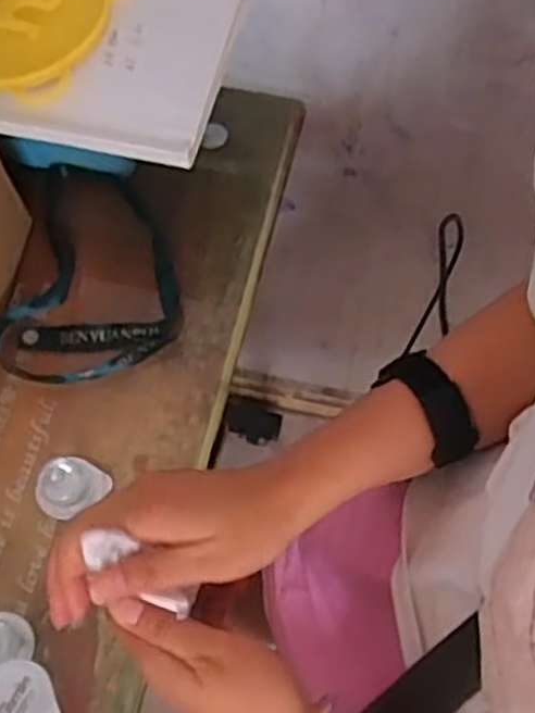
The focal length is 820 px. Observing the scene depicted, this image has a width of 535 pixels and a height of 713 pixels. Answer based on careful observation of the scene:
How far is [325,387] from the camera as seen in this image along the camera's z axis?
4.032 ft

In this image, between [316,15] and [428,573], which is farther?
[316,15]

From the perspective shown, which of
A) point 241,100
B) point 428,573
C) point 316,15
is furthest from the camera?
point 241,100

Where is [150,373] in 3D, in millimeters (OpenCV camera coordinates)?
(-86, 14, 610)

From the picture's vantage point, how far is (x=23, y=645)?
51.6cm

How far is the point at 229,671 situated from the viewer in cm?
38.2

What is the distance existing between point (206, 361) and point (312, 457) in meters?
0.191

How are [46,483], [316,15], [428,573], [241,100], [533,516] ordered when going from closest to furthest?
[533,516], [428,573], [46,483], [316,15], [241,100]

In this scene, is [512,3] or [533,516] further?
[512,3]

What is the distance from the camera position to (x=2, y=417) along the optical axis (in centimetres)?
59.4

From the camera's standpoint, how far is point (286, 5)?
0.602m

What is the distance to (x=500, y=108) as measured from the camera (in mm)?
646

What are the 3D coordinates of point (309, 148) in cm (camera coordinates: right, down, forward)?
(3.8, -18.5, 74.7)

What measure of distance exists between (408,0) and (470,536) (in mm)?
371

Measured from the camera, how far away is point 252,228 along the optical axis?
66.1 centimetres

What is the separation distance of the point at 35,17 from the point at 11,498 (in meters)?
0.331

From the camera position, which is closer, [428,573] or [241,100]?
[428,573]

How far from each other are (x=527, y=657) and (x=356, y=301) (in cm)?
67.4

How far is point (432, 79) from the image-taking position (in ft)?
2.072

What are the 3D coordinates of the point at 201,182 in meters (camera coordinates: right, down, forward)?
(-0.052, -0.137, 0.663)

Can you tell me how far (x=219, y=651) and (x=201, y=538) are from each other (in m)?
0.054

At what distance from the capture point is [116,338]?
0.600 metres

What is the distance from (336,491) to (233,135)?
14.31 inches
